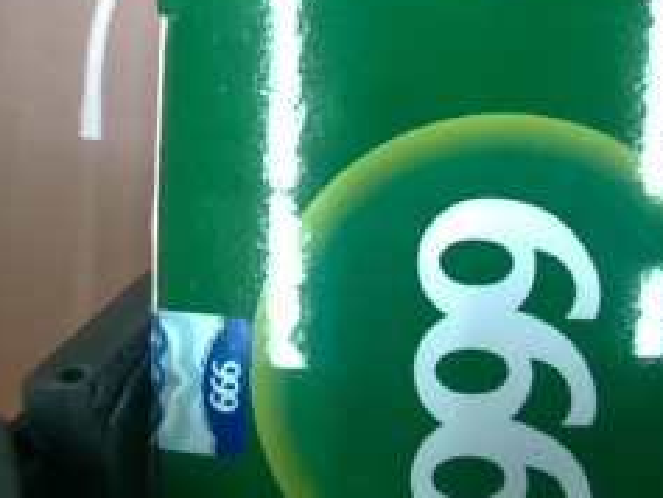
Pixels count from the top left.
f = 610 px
Depth reading at pixel <250, 57>? Answer in centimeters. Answer: 7.1 cm
At which pixel can you see the green box, and how far away, in centimeters? Answer: <496, 281>, 6.8 cm
